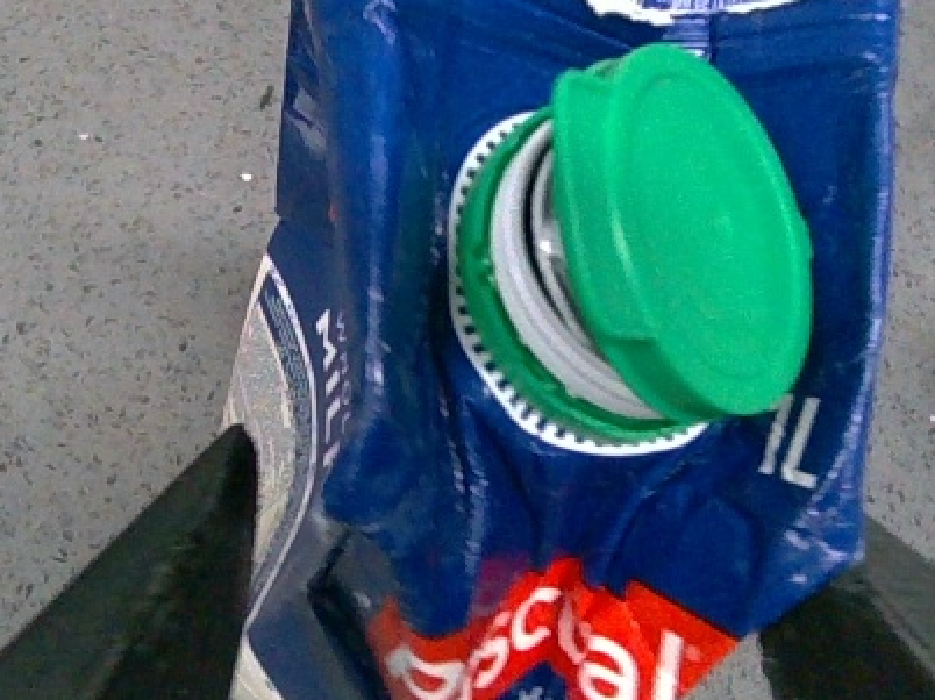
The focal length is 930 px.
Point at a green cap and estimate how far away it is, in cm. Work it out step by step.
Pixel: (682, 222)
Endpoints: (622, 60), (741, 415)
Apparent span = √((741 − 622)² + (415 − 60)²) = 374 px
Physical span ≈ 2.8 cm
Distance from the camera = focal length × physical span ÷ apparent span = 930 × 2.8 ÷ 374 = 7.0 cm
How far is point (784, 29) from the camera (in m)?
0.086
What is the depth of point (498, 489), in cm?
7.7
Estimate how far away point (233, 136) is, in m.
0.310
